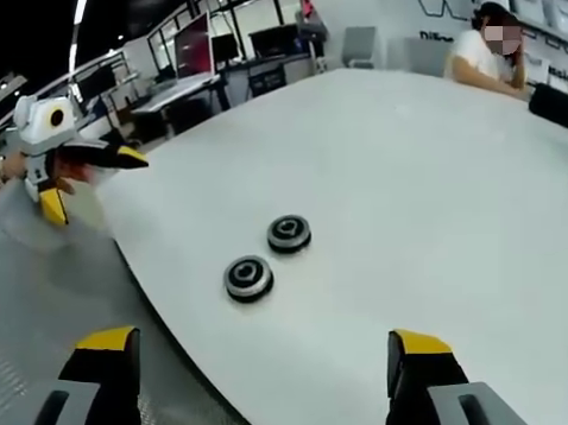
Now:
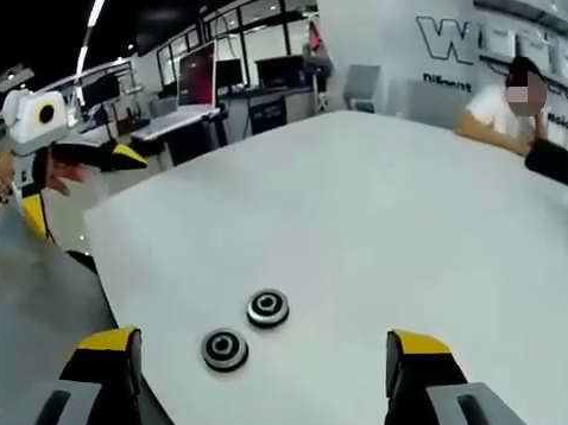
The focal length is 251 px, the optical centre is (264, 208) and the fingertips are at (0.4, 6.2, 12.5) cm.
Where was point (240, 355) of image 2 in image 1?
[264, 282]
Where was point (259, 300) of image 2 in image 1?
[280, 226]
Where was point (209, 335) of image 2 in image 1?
[232, 264]
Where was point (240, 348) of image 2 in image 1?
[264, 274]
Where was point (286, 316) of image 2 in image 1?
[308, 240]
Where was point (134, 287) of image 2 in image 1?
[149, 244]
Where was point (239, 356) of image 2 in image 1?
[263, 283]
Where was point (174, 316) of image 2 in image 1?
[192, 258]
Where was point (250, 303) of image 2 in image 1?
[270, 230]
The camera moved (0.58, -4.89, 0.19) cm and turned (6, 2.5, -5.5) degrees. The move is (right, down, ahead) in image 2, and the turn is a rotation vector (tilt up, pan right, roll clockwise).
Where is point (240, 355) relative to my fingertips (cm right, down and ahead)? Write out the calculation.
Match in image 1: (264, 282)
Lens distortion: too large to triangulate
Depth: about 19.4 cm
Right of the camera: about -2.2 cm
Down from the camera: about 13.0 cm
Offset = (right, down, depth) - fingertips = (-2.2, 13.0, 19.4) - (0.4, 6.2, 12.5) = (-2.6, 6.8, 6.9) cm
Between the fingers? no
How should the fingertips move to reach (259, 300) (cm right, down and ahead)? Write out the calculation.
Match in image 1: (280, 226)
Lens distortion: too large to triangulate
Depth: about 24.2 cm
Right of the camera: about -0.5 cm
Down from the camera: about 9.3 cm
Offset = (right, down, depth) - fingertips = (-0.5, 9.3, 24.2) - (0.4, 6.2, 12.5) = (-0.9, 3.1, 11.7) cm
Between the fingers? no
